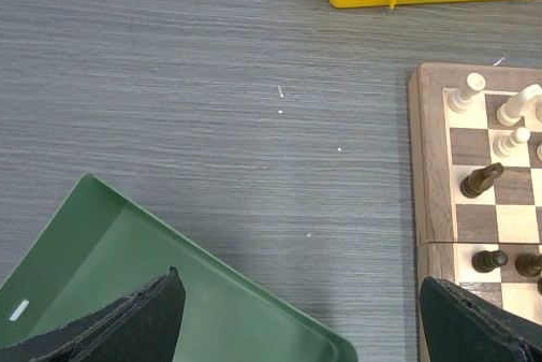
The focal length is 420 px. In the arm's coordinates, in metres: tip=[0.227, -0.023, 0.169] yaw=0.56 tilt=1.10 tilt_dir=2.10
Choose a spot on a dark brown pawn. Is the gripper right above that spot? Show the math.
Dark brown pawn: pixel (530, 265)
Where the gripper would land: (292, 303)
Gap right in the picture ≈ 0.161 m
Gap up in the picture ≈ 0.025 m
Picture right, in the arm's axes = (cos(yaw), sin(yaw)) = (cos(0.56), sin(0.56)) = (0.847, 0.531)
Picture up, in the arm's axes = (-sin(yaw), cos(yaw)) = (-0.531, 0.847)
Move = gap right · picture right + gap up · picture up = 0.161 · (0.847, 0.531) + 0.025 · (-0.531, 0.847) = (0.123, 0.107) m
Goal = tip + move = (0.227, -0.023) + (0.123, 0.107) = (0.350, 0.084) m
Length of the move = √(0.123² + 0.107²) = 0.163 m
Lined up (within 0.02 m)? 0.163 ≥ 0.02, so no
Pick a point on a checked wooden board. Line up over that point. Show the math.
Checked wooden board: pixel (513, 217)
Where the gripper would land: (292, 303)
Gap right in the picture ≈ 0.161 m
Gap up in the picture ≈ 0.062 m
Picture right, in the arm's axes = (cos(yaw), sin(yaw)) = (cos(0.56), sin(0.56)) = (0.847, 0.531)
Picture up, in the arm's axes = (-sin(yaw), cos(yaw)) = (-0.531, 0.847)
Move = gap right · picture right + gap up · picture up = 0.161 · (0.847, 0.531) + 0.062 · (-0.531, 0.847) = (0.103, 0.138) m
Goal = tip + move = (0.227, -0.023) + (0.103, 0.138) = (0.330, 0.115) m
Length of the move = √(0.103² + 0.138²) = 0.172 m
Lined up already (within 0.02 m)? 0.172 ≥ 0.02, so no
